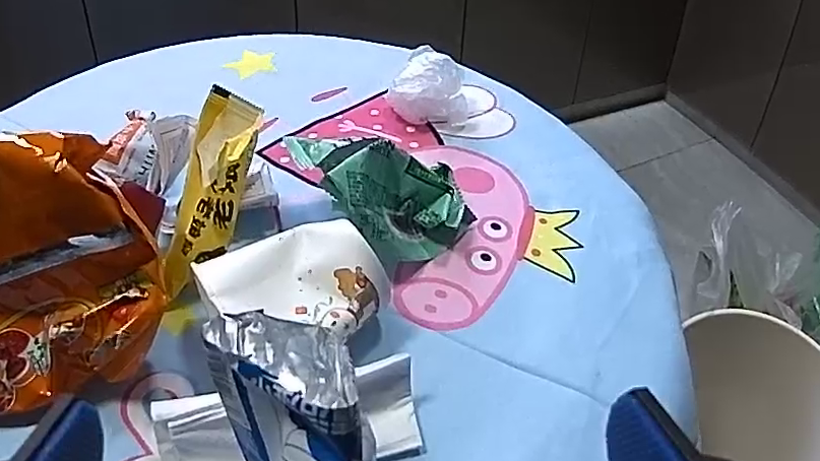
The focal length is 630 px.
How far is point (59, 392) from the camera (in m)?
0.275
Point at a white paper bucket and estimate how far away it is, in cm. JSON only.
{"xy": [773, 408], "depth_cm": 44.7}
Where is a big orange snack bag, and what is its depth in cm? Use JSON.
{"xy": [19, 295], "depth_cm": 27.5}
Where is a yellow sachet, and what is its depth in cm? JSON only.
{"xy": [212, 178], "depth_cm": 32.5}
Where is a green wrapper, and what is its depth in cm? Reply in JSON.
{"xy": [396, 194], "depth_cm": 35.9}
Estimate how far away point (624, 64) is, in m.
1.420
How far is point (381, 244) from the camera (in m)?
0.331
